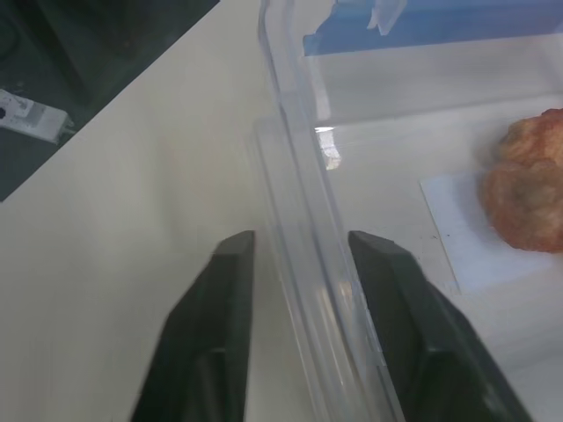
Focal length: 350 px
Q: How far away from the viewer does the surface at (371,253) sit? [cm] Roughly is fine. Don't use digits.
A: eight centimetres
Q: Next: the surface at (180,152) or the surface at (394,279), which is closer to the camera?
A: the surface at (394,279)
Q: Say the depth of the surface at (549,38). [cm] Roughly is fine. Don't use digits.
A: nineteen centimetres
Q: Which is at a greater distance from the camera, the surface at (80,40) or the surface at (459,229)?
A: the surface at (80,40)
Q: How far from the camera would you say the surface at (382,200) is? [cm] Roughly is fine. Don't use digits.
A: fifteen centimetres
